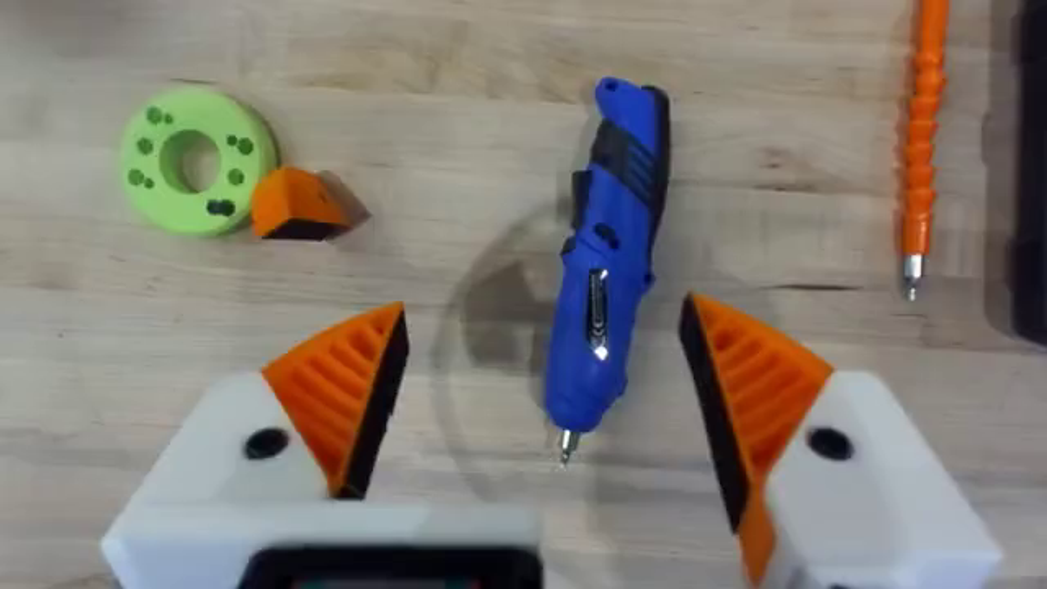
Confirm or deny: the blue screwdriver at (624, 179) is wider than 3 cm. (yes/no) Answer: yes
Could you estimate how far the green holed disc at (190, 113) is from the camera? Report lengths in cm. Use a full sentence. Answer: The range from the camera to the green holed disc at (190, 113) is 35.5 cm.
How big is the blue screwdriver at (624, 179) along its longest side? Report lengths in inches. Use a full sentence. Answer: From one end to the other, the blue screwdriver at (624, 179) is roughly 8.0 in.
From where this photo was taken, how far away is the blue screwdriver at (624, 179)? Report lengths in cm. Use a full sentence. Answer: In this image, the depth of the blue screwdriver at (624, 179) is roughly 33.8 cm.
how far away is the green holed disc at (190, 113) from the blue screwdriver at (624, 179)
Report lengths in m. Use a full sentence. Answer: The actual distance between the blue screwdriver at (624, 179) and the green holed disc at (190, 113) is close to 0.259 m.
